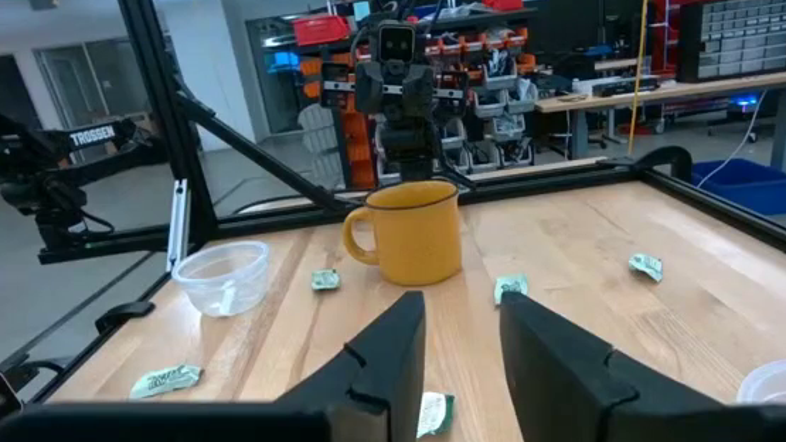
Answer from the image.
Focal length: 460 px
Give the two-axis move, ignoring depth, that centers the gripper on the pale green packet near [179, 377]. Give it in cm. Answer in JSON. Use signs: + is right and up.
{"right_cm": -21.7, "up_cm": -20.4}
In this image, is the yellow mug less than 90 centimetres from the tips of the fingers? Answer in JSON.
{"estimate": true}
